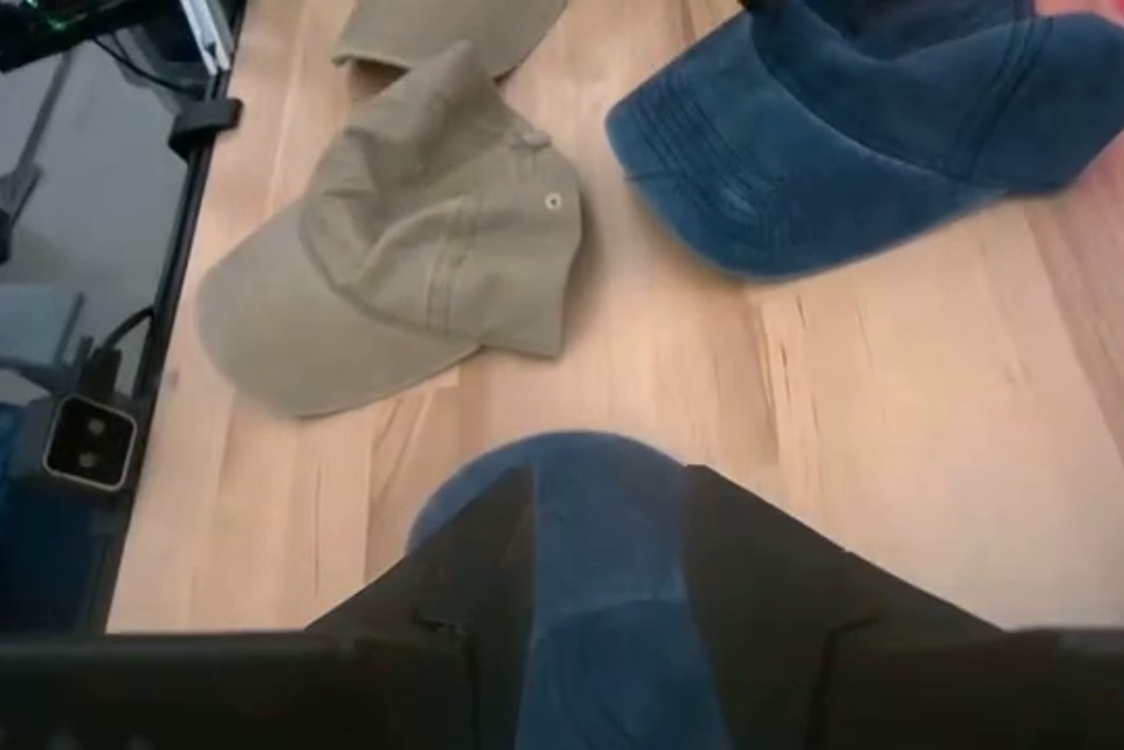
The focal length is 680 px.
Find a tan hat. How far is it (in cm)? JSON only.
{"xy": [398, 32], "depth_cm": 40.3}
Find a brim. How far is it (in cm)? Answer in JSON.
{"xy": [307, 351], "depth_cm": 33.1}
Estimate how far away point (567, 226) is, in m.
0.31
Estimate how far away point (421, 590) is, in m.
0.07
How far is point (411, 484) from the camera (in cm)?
31.4
